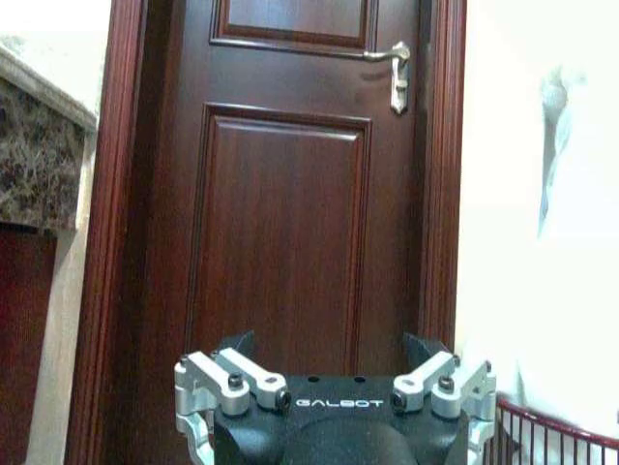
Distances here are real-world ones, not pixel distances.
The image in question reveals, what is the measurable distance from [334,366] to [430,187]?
1.325 ft

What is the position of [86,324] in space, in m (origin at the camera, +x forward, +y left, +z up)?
(0.693, 0.506, -0.148)

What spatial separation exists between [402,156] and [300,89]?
304 millimetres

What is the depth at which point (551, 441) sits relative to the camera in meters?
0.51

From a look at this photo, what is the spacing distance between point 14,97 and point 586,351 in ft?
3.48

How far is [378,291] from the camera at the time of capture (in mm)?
809

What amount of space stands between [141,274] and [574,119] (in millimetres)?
1084

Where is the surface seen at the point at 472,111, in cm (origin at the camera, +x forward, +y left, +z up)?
(74.0, -37.2, 21.7)

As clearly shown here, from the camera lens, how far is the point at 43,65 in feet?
2.40

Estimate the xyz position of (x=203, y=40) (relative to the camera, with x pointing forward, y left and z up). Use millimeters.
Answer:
(854, 303, 397)

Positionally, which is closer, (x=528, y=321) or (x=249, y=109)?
(x=528, y=321)

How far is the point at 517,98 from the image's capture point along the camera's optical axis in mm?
742

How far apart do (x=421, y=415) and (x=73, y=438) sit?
0.84 m

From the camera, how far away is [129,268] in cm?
74.5

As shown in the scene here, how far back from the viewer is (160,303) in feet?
2.65

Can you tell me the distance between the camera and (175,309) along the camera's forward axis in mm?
808

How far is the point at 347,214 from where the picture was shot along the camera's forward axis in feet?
2.70

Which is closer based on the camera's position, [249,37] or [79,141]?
[79,141]

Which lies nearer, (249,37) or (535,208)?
(535,208)

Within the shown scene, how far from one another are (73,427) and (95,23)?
700 mm

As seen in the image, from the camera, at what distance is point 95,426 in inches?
26.77
